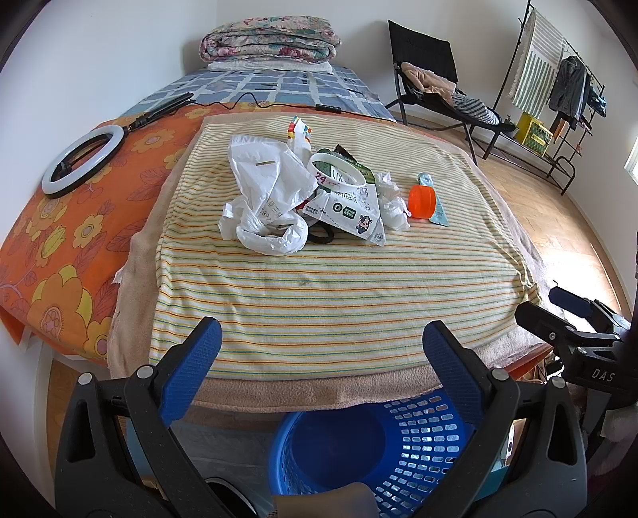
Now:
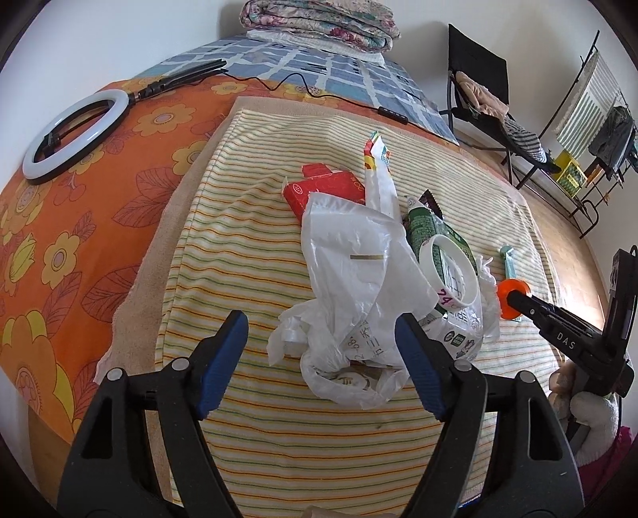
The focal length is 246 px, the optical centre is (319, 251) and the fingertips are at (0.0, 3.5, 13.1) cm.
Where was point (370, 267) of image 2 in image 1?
[267, 168]
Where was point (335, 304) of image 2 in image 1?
[251, 192]
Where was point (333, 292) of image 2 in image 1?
[249, 185]
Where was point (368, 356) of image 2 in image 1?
[274, 218]
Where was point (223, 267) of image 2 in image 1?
[199, 203]
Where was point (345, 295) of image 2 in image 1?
[255, 185]
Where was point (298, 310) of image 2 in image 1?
[233, 202]
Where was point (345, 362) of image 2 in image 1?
[261, 224]
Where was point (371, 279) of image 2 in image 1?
[269, 174]
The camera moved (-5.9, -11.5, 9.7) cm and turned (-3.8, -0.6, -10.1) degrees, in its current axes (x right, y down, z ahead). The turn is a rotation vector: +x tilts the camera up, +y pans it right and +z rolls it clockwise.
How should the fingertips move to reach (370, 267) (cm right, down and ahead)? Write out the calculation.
Match in image 1: (267, 168)
Lens distortion: too large to triangulate
Estimated depth: about 12.2 cm
Right of the camera = (x - centre x) * depth / focal length = (370 - 319) * 12.2 / 246 = 2.5 cm
Down from the camera = (y - centre y) * depth / focal length = (267 - 251) * 12.2 / 246 = 0.8 cm
From the fingertips = (right, down, depth) - fingertips = (2.5, 0.8, 12.2) - (0.0, 3.5, 13.1) = (2.5, -2.7, -0.9) cm
Between the fingers? no
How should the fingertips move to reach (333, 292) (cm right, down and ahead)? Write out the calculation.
Match in image 1: (249, 185)
Lens distortion: too large to triangulate
Estimated depth: about 11.9 cm
Right of the camera = (x - centre x) * depth / focal length = (333 - 319) * 11.9 / 246 = 0.7 cm
Down from the camera = (y - centre y) * depth / focal length = (292 - 251) * 11.9 / 246 = 2.0 cm
From the fingertips = (right, down, depth) - fingertips = (0.7, 2.0, 11.9) - (0.0, 3.5, 13.1) = (0.7, -1.5, -1.2) cm
Between the fingers? maybe
